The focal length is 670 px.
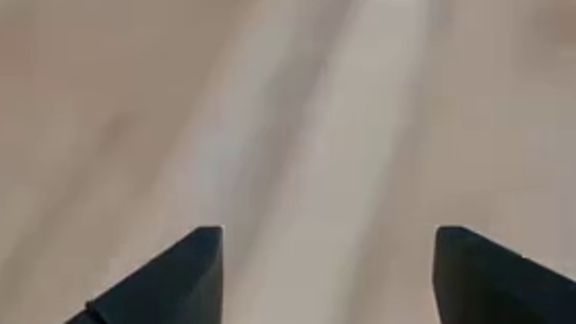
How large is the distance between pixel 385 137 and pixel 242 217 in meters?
0.083

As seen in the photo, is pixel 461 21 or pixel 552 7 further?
pixel 552 7

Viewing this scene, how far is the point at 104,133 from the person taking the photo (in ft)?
0.828

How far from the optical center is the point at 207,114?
0.273 meters

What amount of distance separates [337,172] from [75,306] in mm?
119

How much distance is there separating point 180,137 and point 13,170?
0.210ft

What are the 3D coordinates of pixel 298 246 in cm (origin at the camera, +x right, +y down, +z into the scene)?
(0.4, 3.2, 25.9)

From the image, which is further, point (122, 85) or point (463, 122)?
point (463, 122)

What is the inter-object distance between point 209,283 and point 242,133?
0.617 ft

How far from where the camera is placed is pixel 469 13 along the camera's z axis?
0.370 metres

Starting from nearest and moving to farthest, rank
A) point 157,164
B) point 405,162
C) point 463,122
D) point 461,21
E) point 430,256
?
point 157,164
point 430,256
point 405,162
point 463,122
point 461,21

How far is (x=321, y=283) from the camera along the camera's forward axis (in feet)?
0.838

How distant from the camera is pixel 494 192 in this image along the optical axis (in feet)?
1.018

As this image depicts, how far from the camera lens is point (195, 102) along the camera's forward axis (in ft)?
0.901

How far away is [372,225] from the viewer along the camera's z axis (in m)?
0.277

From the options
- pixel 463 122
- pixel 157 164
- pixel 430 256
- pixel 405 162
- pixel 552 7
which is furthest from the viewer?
pixel 552 7

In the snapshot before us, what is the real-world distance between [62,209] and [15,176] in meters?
0.020

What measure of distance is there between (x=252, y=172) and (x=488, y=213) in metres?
0.110

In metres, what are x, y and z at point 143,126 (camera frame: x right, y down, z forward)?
(-0.056, -0.014, 0.260)

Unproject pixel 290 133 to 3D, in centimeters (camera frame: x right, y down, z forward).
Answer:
(0.1, -1.2, 28.5)

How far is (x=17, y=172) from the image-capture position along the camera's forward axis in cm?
23.2

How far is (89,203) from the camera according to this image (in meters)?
0.237
